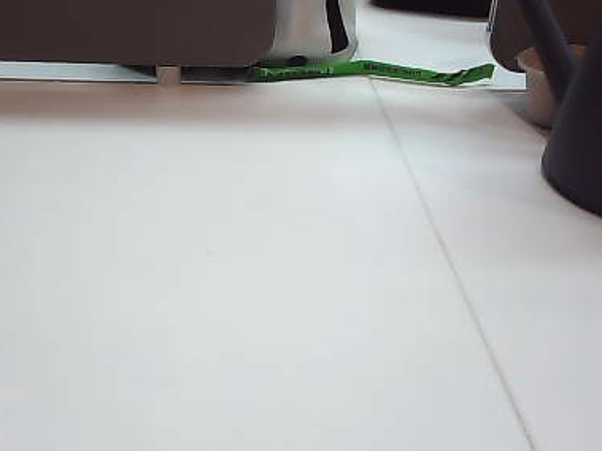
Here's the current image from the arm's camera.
Query: Who is nearer to the camera, point column 146, row 224 or point column 415, row 148?
Result: point column 146, row 224
Query: What's the length of the vector from point column 86, row 105 to point column 369, row 377? (Unit: centimetres) Leave out the unit.
Result: 40.9
Query: Let me know the depth of point column 86, row 105. (Unit: centimetres) Leave out the unit.
Result: 63.6
Query: Is point column 132, row 319 out past 87 cm from the camera? Write 1 for yes and 0 for no.
Result: 0
Query: what depth is point column 96, row 45 at
(Unit: centimetres) Leave out the unit.
Result: 66.6
Query: Can you tell me whether point column 288, row 110 or point column 369, row 377 is closer to the camera?
Result: point column 369, row 377
Query: What's the 3D distance point column 96, row 45 to point column 288, row 110? (Unit: centimetres) Leave out the unit.
Result: 19.3
